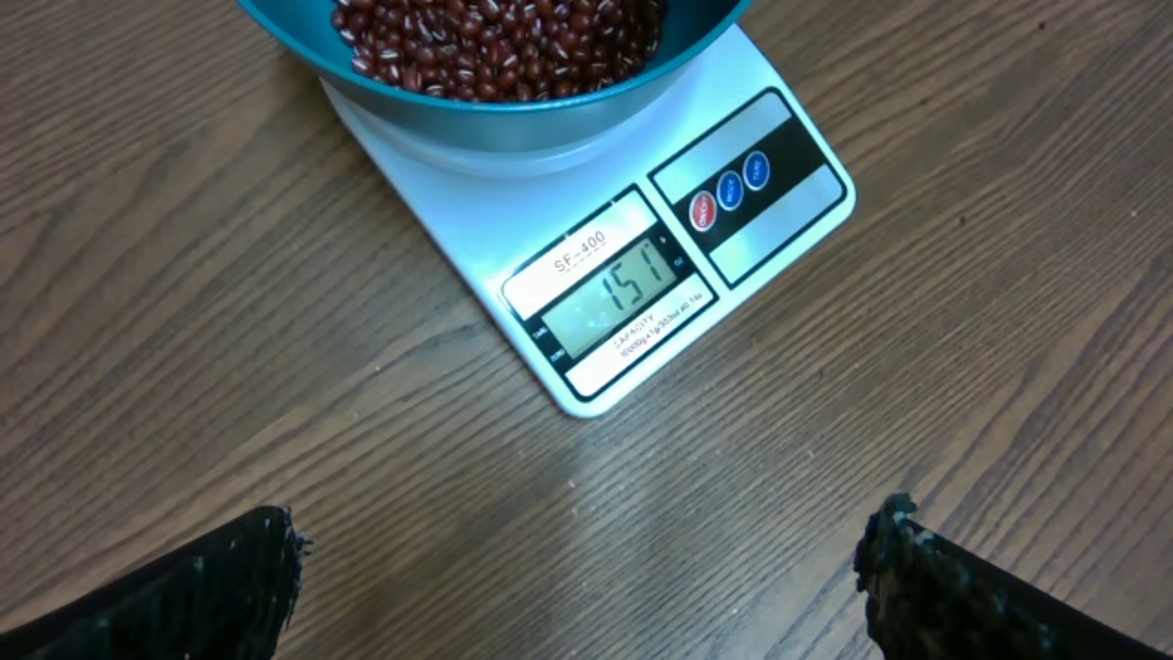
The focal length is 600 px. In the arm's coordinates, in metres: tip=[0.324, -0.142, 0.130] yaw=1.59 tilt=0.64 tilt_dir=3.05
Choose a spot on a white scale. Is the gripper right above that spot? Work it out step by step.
White scale: pixel (605, 275)
Spot straight below the gripper: (556, 480)
Error right in the image: about 0.016 m
Error up in the image: about 0.077 m
Image right, in the arm's axes = (cos(yaw), sin(yaw)) = (cos(1.59), sin(1.59)) = (-0.019, 1.000)
Image up, in the arm's axes = (-sin(yaw), cos(yaw)) = (-1.000, -0.019)
Move = error right * image right + error up * image up = 0.016 * (-0.019, 1.000) + 0.077 * (-1.000, -0.019) = (-0.077, 0.015) m
Goal = tip + move = (0.324, -0.142) + (-0.077, 0.015) = (0.247, -0.127) m
Length of the move = sqrt((-0.077)^2 + 0.015^2) = 0.078 m
Lined up (within 0.02 m)? 0.078 >= 0.02, so no
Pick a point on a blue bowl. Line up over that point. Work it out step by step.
Blue bowl: pixel (459, 120)
Spot straight below the gripper: (556, 480)
Error right in the image: about -0.030 m
Error up in the image: about 0.096 m
Image right, in the arm's axes = (cos(yaw), sin(yaw)) = (cos(1.59), sin(1.59)) = (-0.019, 1.000)
Image up, in the arm's axes = (-sin(yaw), cos(yaw)) = (-1.000, -0.019)
Move = error right * image right + error up * image up = -0.030 * (-0.019, 1.000) + 0.096 * (-1.000, -0.019) = (-0.095, -0.032) m
Goal = tip + move = (0.324, -0.142) + (-0.095, -0.032) = (0.229, -0.174) m
Length of the move = sqrt((-0.095)^2 + (-0.032)^2) = 0.100 m
Lined up already (within 0.02 m)? 0.100 >= 0.02, so no
